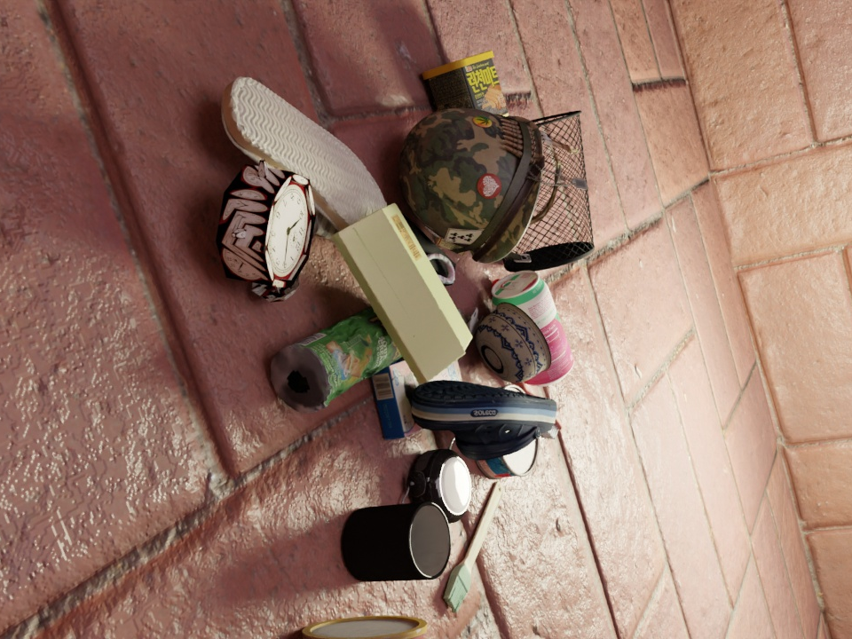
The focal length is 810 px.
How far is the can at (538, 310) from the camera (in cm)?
122.5
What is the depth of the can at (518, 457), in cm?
115.1
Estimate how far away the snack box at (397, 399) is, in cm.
100.2
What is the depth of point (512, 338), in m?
1.113
